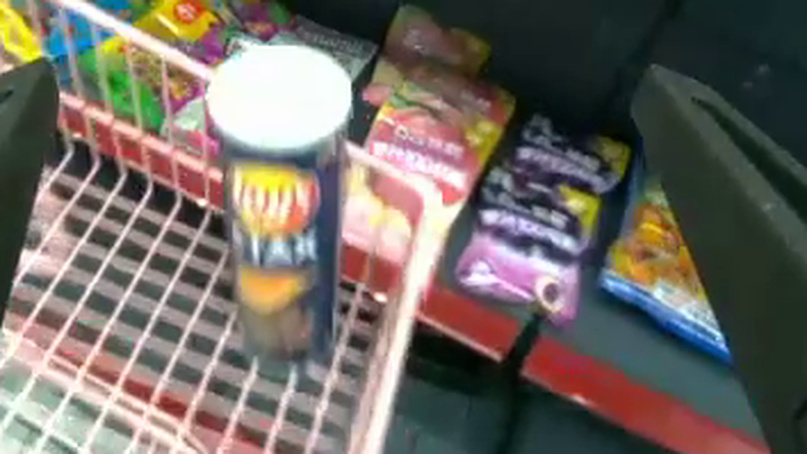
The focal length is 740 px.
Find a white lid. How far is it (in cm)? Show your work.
Pixel: (279, 94)
Opposite edges: (206, 96), (349, 96)
Size in pixels = 349 - 206 = 143 px
Real size ≈ 6.9 cm
Distance from the camera = focal length * real size / size in pixels = 740 * 6.9 / 143 = 35.7 cm
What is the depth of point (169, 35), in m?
0.771
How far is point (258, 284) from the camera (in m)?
0.412
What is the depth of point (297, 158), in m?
0.342
